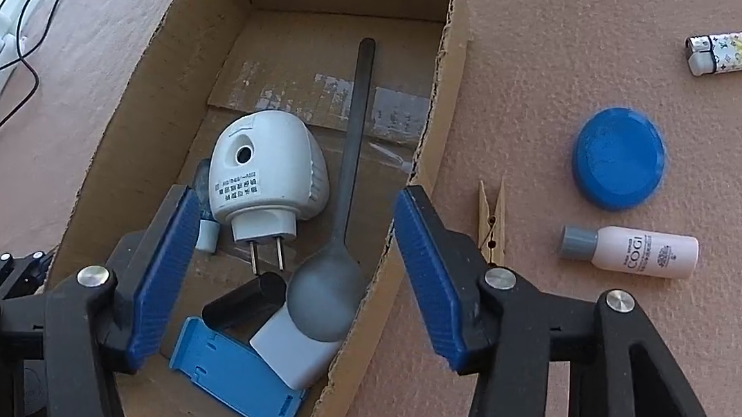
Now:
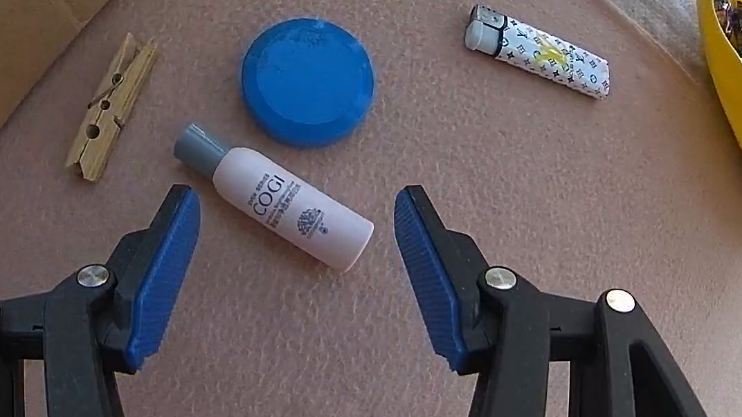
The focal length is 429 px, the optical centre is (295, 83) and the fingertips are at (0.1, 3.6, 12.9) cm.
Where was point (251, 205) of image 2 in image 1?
[626, 264]
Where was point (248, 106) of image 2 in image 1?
[590, 196]
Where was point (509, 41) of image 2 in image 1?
[718, 56]
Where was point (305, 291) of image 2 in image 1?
[662, 303]
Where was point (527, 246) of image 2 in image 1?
out of view
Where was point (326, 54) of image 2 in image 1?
[626, 134]
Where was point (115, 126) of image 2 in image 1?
[503, 255]
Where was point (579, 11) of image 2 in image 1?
out of view
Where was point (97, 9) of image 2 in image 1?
[437, 172]
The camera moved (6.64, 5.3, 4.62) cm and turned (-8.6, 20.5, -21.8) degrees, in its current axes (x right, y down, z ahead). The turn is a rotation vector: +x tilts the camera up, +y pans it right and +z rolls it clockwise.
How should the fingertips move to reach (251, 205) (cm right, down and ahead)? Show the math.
In image 1: (626, 264)
Lens distortion: too large to triangulate
Estimated depth: about 13.3 cm
Right of the camera = (x - centre x) * depth / focal length = (251 - 295) * 13.3 / 429 = -1.4 cm
Down from the camera = (y - centre y) * depth / focal length = (205 - 83) * 13.3 / 429 = 3.8 cm
Offset = (right, down, depth) - fingertips = (-1.4, 3.8, 13.3) - (0.1, 3.6, 12.9) = (-1.5, 0.2, 0.4) cm
Between the fingers? yes
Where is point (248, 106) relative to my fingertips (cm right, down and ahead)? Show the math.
In image 1: (590, 196)
Lens distortion: too large to triangulate
Estimated depth: about 15.6 cm
Right of the camera = (x - centre x) * depth / focal length = (248 - 295) * 15.6 / 429 = -1.7 cm
Down from the camera = (y - centre y) * depth / focal length = (106 - 83) * 15.6 / 429 = 0.8 cm
Offset = (right, down, depth) - fingertips = (-1.7, 0.8, 15.6) - (0.1, 3.6, 12.9) = (-1.8, -2.8, 2.7) cm
Between the fingers? no
